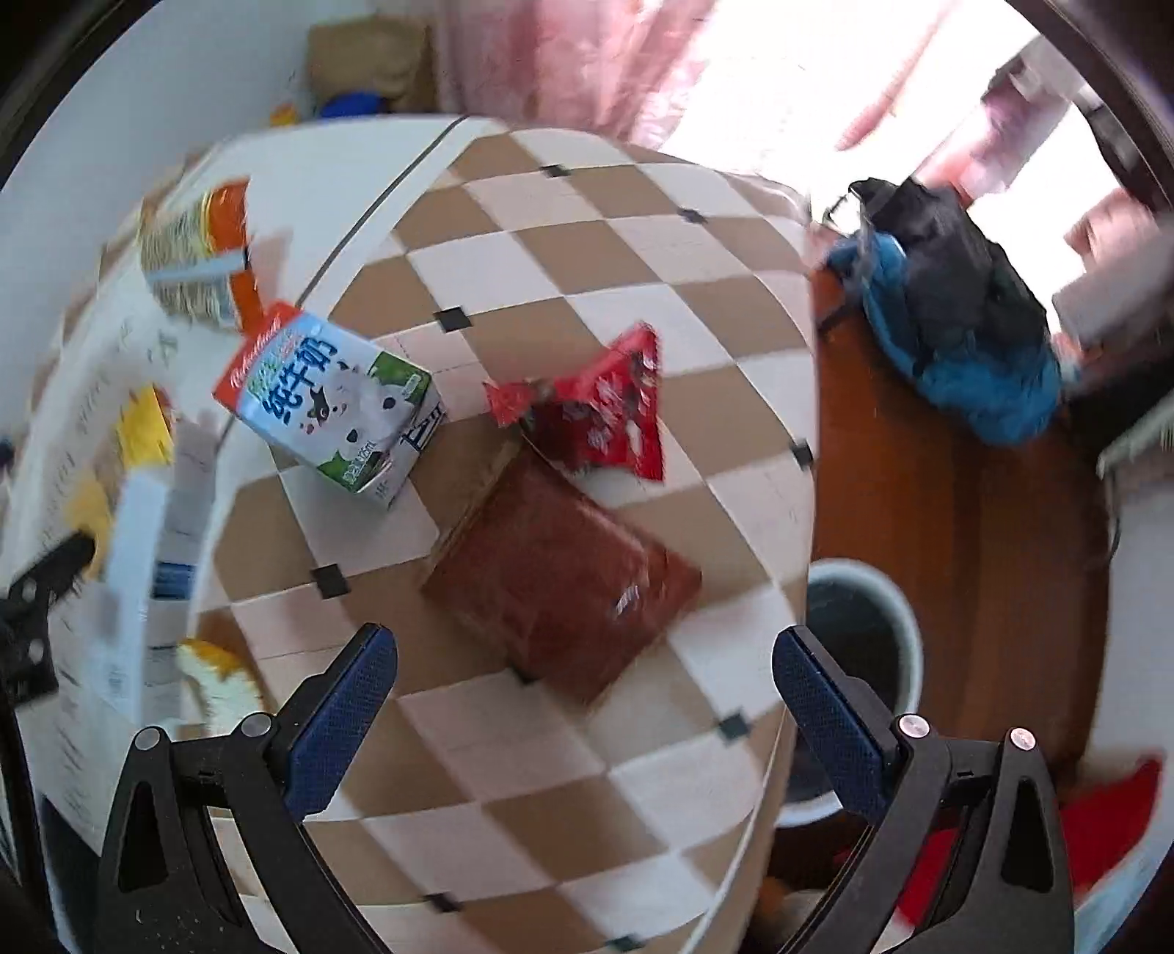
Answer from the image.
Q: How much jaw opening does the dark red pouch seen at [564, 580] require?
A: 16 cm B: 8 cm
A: B
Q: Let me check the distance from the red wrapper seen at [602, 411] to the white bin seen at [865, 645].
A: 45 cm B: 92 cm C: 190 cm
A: A
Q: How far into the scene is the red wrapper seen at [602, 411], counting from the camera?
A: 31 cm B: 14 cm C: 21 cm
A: B
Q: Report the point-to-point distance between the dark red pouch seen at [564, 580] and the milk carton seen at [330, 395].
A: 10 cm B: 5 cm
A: A
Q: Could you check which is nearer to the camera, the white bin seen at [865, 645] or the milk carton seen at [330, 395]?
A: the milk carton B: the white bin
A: A
